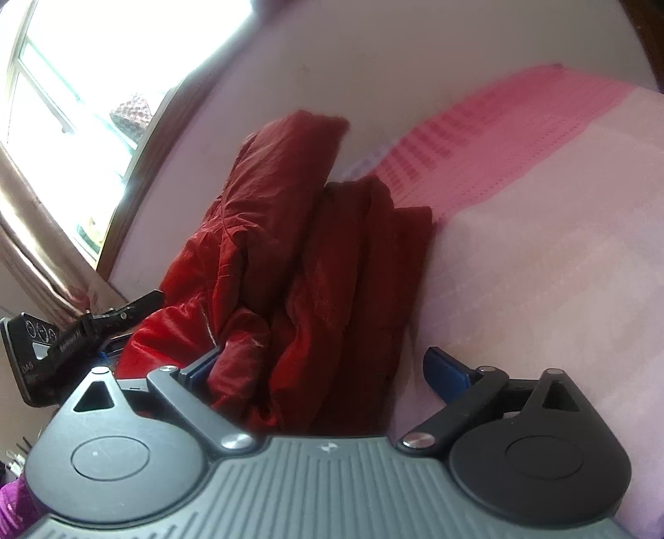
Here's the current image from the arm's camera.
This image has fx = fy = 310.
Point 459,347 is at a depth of 14.6 centimeters.
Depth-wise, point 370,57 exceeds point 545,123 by 20.4 centimeters.
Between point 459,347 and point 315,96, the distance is 48.1 centimeters.
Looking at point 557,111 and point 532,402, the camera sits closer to point 532,402.
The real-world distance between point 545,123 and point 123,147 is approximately 99.7 centimeters.
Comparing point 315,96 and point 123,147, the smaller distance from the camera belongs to point 315,96.
